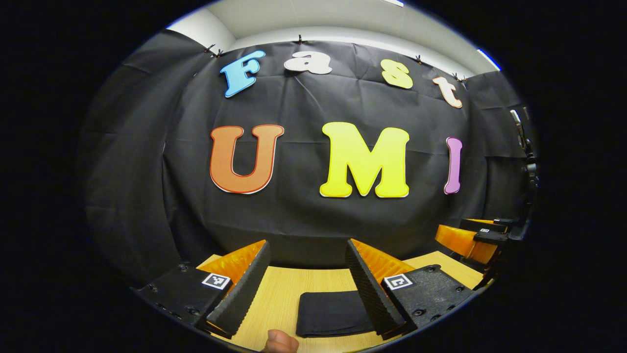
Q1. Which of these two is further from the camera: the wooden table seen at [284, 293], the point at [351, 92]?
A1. the point at [351, 92]

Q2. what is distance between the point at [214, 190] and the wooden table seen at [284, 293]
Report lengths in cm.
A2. about 49.8 cm

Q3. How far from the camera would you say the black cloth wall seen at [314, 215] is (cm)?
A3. about 52.2 cm

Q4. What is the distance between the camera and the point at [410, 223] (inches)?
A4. about 20.3 in

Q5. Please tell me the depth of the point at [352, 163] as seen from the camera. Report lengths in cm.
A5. about 52.9 cm

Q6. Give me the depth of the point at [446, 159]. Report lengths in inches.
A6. about 19.7 in

